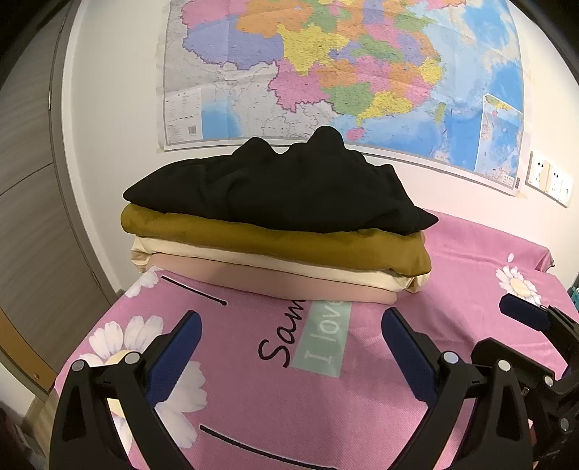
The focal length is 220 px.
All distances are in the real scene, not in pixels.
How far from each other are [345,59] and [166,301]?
458mm

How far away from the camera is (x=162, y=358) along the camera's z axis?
2.53 inches

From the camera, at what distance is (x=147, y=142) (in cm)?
45.3

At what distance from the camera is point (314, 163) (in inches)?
9.94

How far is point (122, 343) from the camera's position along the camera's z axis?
0.176m

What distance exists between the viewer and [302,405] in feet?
0.482

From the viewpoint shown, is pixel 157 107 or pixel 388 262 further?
pixel 157 107

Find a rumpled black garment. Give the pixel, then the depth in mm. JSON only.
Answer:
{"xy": [282, 184], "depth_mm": 241}

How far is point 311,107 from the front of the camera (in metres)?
0.340

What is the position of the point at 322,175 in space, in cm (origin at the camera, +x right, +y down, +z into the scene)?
(3.4, -8.0, 23.8)

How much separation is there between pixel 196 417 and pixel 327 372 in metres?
0.120

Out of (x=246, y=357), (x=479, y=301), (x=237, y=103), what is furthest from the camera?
(x=237, y=103)

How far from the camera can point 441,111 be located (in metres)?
0.272

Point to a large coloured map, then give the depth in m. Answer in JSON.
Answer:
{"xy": [344, 72], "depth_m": 0.290}

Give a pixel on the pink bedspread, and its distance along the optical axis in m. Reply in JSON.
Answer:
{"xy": [470, 260], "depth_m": 0.305}

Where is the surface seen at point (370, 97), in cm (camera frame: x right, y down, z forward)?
(13.6, -25.8, 30.3)

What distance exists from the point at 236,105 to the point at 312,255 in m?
0.349

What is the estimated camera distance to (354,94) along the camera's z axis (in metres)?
0.309

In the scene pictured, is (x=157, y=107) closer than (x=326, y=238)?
No

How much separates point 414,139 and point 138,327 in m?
0.495
